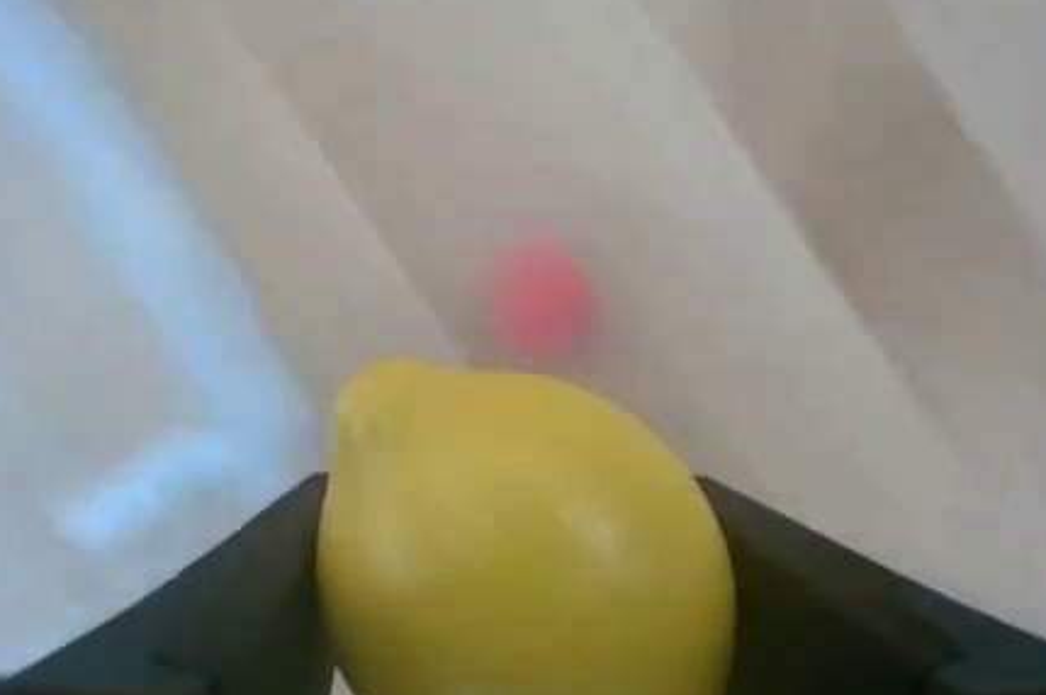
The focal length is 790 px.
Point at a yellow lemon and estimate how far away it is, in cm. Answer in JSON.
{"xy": [529, 594], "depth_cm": 7.5}
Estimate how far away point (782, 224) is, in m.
0.208
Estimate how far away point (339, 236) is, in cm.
22.7
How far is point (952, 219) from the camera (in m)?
0.202
